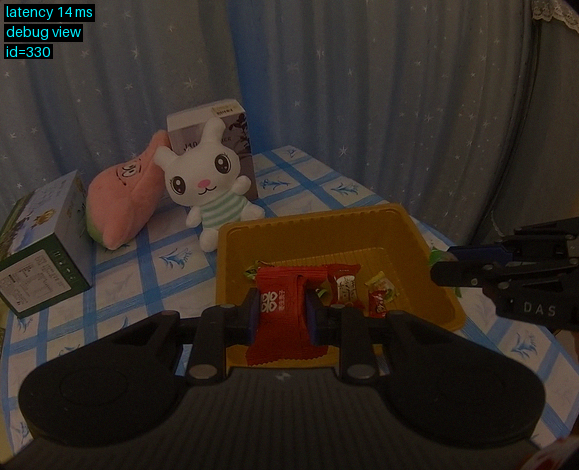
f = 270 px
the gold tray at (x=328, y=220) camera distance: 0.376 meters
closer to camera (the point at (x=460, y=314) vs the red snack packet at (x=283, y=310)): the red snack packet at (x=283, y=310)
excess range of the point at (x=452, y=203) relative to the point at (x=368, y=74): 0.472 meters
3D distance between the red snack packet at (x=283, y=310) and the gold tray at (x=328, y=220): 0.253 meters
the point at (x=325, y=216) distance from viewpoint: 0.374 meters
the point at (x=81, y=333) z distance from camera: 0.307 meters
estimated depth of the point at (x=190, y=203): 0.404 meters
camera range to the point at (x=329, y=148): 0.751 meters
